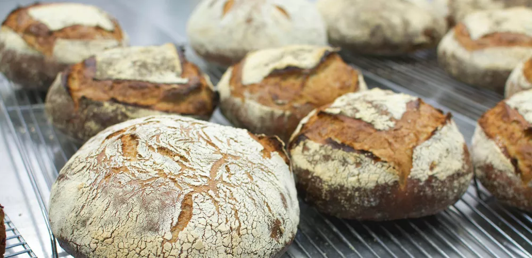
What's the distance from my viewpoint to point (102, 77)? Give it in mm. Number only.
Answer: 946
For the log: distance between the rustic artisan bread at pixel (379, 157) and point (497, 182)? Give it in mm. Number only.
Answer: 171
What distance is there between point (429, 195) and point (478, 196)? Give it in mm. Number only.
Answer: 136
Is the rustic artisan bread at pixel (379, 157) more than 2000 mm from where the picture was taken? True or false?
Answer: False
